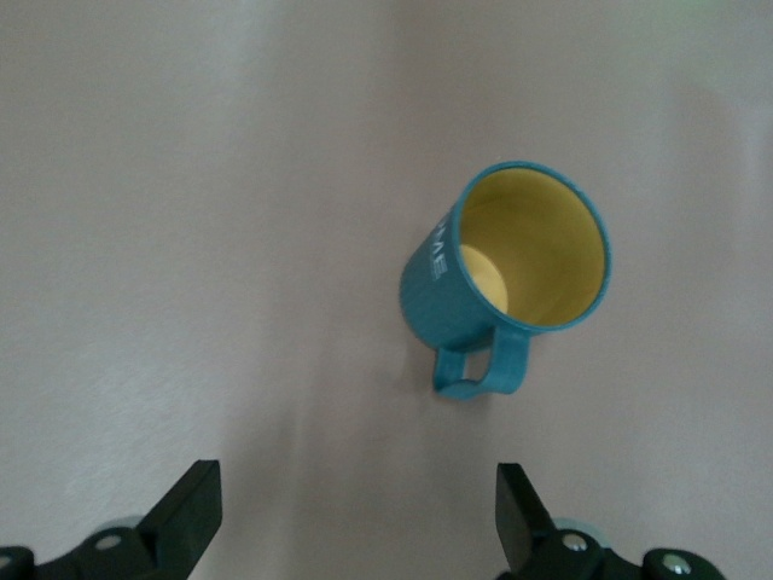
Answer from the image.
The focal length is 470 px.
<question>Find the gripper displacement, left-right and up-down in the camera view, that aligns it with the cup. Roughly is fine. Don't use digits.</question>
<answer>Eight centimetres right, seven centimetres up.</answer>
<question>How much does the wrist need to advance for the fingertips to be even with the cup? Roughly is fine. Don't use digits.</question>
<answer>Twelve centimetres.</answer>
